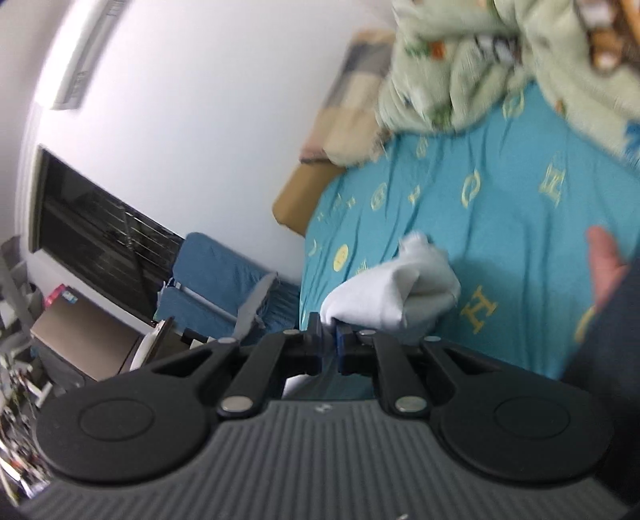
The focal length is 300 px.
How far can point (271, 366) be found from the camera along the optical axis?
0.075 m

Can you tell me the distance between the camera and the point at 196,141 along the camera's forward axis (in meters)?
1.360

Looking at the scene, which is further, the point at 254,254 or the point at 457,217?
the point at 254,254

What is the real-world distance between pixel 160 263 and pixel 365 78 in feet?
5.503

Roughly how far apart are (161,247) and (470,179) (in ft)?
6.007

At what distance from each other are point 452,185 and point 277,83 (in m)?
1.095

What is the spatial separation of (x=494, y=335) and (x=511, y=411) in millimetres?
272

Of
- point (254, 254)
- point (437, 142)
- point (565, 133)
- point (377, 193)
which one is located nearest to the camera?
point (565, 133)

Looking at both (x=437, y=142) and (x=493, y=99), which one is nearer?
(x=493, y=99)

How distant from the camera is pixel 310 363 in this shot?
9.7 cm

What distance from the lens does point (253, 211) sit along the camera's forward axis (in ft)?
5.045

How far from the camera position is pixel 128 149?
135.2 cm

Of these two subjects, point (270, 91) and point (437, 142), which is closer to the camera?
point (437, 142)

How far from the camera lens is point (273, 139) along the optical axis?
4.487 feet

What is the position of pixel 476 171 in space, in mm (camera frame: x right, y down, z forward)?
(265, -135, 464)

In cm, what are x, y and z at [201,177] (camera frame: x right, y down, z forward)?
(-65.7, -37.4, 144.8)

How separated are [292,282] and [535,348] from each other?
5.181ft

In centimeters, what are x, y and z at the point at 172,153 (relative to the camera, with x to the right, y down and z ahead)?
(-81.7, -50.3, 138.2)

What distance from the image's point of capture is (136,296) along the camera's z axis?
1893 mm

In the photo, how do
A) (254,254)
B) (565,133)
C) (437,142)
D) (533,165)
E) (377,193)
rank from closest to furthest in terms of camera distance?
1. (565,133)
2. (533,165)
3. (437,142)
4. (377,193)
5. (254,254)

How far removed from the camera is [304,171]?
52.53 inches

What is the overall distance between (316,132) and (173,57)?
0.892 metres

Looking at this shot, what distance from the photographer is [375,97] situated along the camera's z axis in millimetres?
1032
